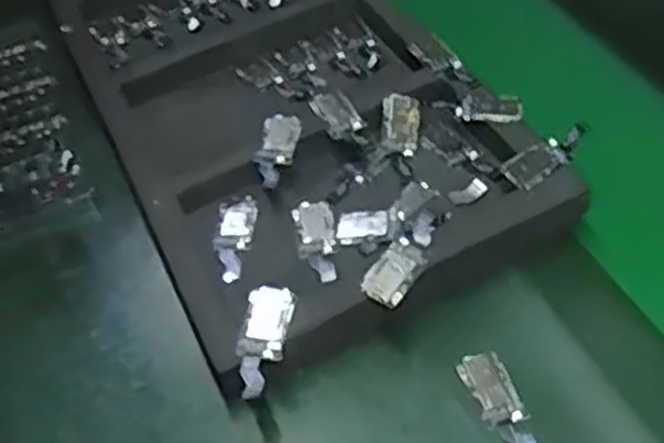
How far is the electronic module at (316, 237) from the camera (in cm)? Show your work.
Opposite edges: (309, 201), (324, 283)
Actual size ~ 4.7 cm
Apparent size = sqrt((324 - 309)**2 + (283 - 201)**2) = 83 px
Focal length ~ 810 px
Distance = focal length * actual size / apparent size = 810 * 4.7 / 83 = 45.9 cm
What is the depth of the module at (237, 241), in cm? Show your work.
Opposite edges: (242, 196), (227, 283)
Actual size ~ 5.2 cm
Apparent size = sqrt((242 - 227)**2 + (283 - 196)**2) = 88 px
Distance = focal length * actual size / apparent size = 810 * 5.2 / 88 = 47.9 cm
